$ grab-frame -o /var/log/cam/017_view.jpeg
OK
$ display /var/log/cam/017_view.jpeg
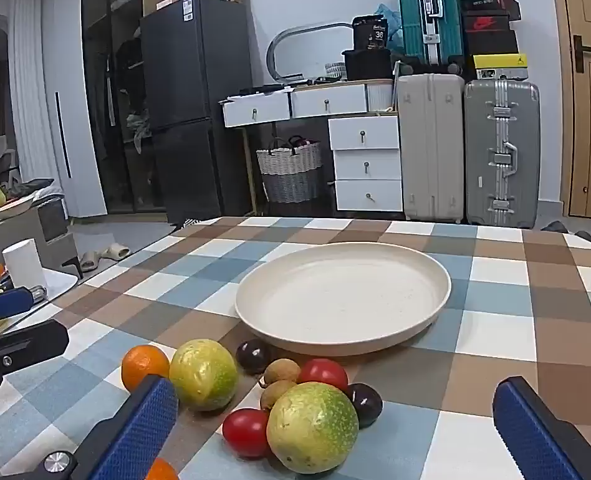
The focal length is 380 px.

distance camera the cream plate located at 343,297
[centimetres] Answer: 36.8
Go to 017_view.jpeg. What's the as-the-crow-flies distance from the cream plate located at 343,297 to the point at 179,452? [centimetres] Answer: 21.6
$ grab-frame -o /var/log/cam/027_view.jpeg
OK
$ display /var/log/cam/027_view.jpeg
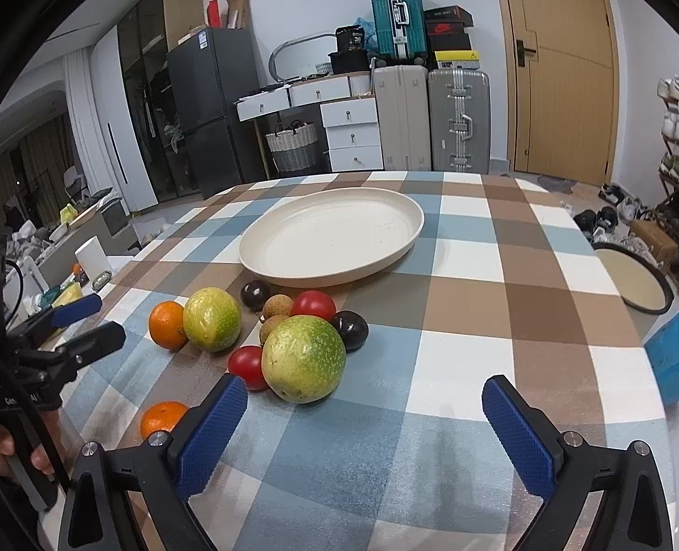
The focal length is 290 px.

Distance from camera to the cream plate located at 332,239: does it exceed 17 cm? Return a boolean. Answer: true
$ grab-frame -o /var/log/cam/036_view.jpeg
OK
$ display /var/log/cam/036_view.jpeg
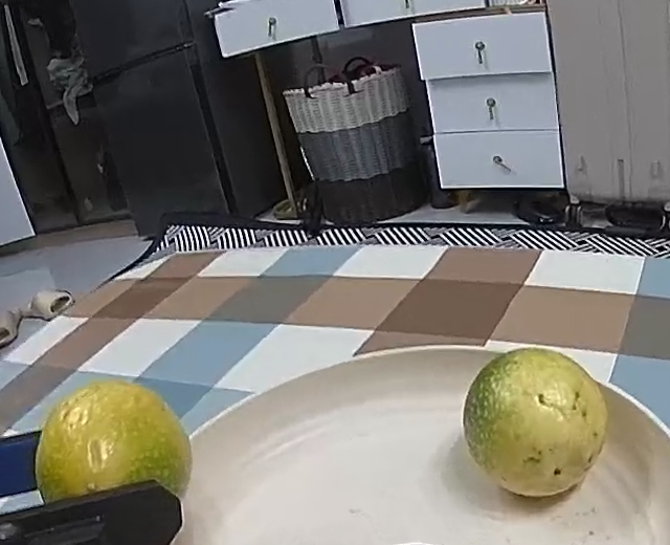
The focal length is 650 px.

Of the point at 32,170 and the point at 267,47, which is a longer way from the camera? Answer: point at 32,170
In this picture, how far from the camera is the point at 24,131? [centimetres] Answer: 262.7
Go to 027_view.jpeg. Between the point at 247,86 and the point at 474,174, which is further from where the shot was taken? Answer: point at 247,86
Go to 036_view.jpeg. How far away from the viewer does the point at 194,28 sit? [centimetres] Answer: 192.3
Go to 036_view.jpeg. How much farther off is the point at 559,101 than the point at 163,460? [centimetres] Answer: 134.2
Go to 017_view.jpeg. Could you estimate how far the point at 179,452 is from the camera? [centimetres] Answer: 20.7
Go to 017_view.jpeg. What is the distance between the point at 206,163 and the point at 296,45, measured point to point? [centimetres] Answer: 91.4
